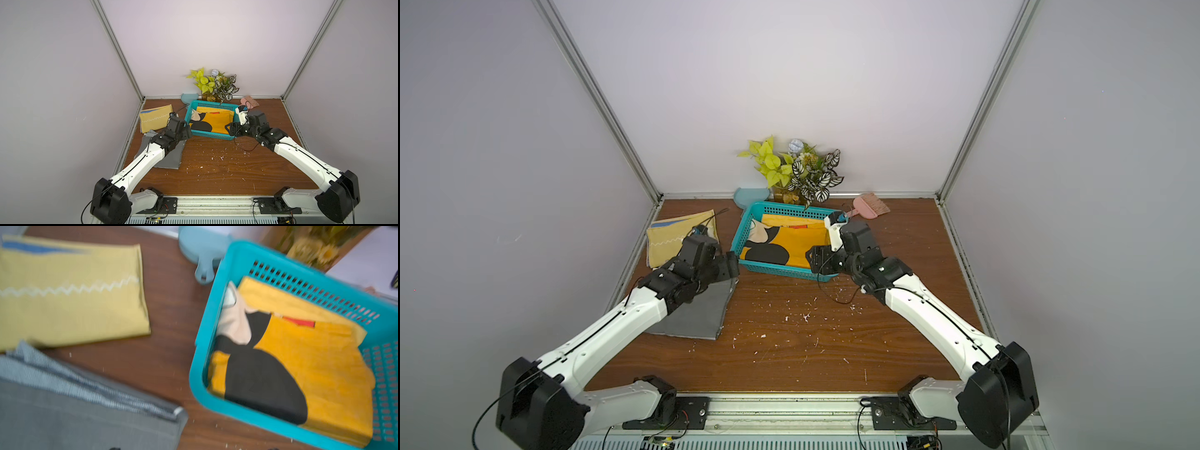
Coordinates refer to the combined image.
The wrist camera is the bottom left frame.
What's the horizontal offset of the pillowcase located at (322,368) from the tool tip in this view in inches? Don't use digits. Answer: Right by nine inches.
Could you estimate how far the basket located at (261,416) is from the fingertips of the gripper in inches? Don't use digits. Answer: Four inches.
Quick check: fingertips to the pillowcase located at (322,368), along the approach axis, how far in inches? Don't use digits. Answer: Seven inches.
